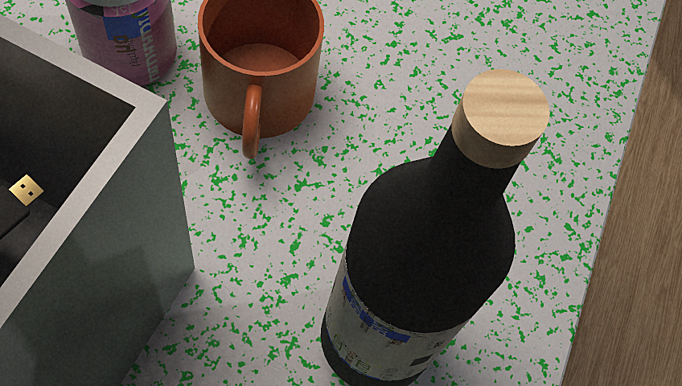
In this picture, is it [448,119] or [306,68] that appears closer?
[306,68]

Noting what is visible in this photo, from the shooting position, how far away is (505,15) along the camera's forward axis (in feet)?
2.212

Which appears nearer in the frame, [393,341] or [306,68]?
[393,341]

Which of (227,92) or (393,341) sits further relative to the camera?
(227,92)

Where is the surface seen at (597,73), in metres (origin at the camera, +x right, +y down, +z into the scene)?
(0.205, -0.095, 0.660)

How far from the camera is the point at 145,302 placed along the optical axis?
1.589 ft

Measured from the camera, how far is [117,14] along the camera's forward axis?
526 mm

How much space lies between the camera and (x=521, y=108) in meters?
0.280

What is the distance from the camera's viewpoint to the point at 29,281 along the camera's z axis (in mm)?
319

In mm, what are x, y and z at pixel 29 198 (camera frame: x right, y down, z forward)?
(-154, 3, 409)

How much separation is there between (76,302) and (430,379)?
0.842ft

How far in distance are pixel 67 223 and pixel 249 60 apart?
0.318 metres

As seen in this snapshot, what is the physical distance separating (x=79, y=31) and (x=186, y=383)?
0.245 m

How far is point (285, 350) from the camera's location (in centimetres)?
54.1

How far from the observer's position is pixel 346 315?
44.2 cm

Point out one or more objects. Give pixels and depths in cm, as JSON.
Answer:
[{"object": "mug", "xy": [260, 49], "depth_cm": 63.1}]

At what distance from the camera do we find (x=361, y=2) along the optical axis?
0.664 meters

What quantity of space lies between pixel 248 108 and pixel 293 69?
38 millimetres
